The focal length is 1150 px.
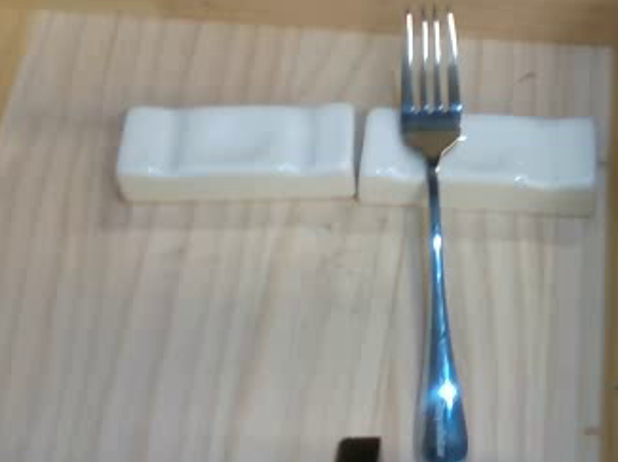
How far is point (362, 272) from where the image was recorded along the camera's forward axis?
498 mm

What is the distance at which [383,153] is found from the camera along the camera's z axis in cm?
50.4

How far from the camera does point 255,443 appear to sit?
0.466 meters

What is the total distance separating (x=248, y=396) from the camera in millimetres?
476

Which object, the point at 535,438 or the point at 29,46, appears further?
the point at 29,46

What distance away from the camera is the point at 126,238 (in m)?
0.520

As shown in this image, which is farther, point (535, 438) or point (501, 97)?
point (501, 97)

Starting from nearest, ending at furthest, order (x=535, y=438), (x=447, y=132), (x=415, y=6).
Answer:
(x=535, y=438), (x=447, y=132), (x=415, y=6)

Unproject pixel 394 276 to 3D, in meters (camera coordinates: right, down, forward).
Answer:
(0.037, 0.020, 0.496)

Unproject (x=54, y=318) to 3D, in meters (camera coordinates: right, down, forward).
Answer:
(-0.108, 0.038, 0.505)

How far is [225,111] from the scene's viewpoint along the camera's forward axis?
527mm

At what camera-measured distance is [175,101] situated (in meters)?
0.554

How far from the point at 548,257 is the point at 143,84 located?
0.210 m

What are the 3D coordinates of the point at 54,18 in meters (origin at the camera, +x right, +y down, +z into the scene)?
(-0.123, -0.104, 0.585)

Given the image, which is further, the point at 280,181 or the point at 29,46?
the point at 29,46

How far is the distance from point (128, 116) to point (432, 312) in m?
0.166

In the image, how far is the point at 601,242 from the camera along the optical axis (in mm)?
494

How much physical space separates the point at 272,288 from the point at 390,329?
0.055m

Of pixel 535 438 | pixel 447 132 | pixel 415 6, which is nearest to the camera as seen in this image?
pixel 535 438

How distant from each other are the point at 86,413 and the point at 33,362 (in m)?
0.034

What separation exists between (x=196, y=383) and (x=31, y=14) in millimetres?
218

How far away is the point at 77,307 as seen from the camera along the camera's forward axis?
507 mm

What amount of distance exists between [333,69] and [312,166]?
0.070m
